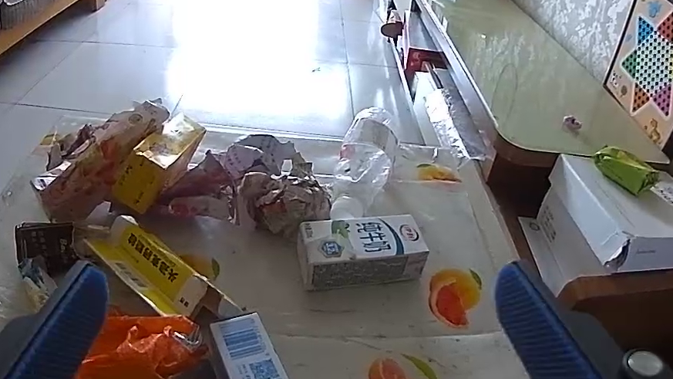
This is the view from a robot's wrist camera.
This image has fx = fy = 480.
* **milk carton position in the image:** <363, 252>
